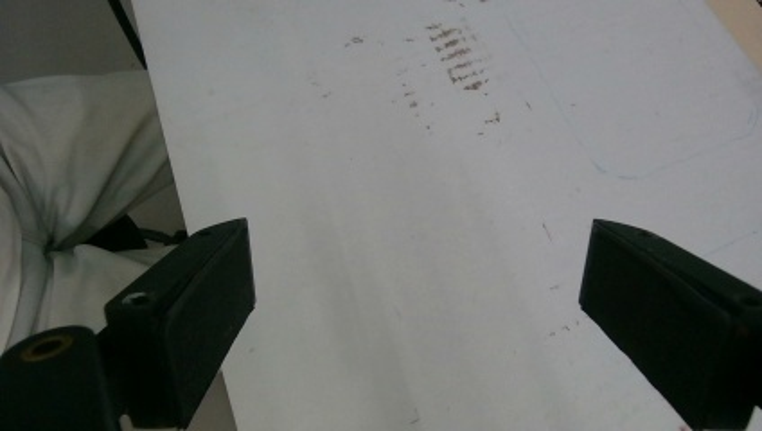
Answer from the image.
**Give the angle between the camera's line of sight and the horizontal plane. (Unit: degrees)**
71 deg.

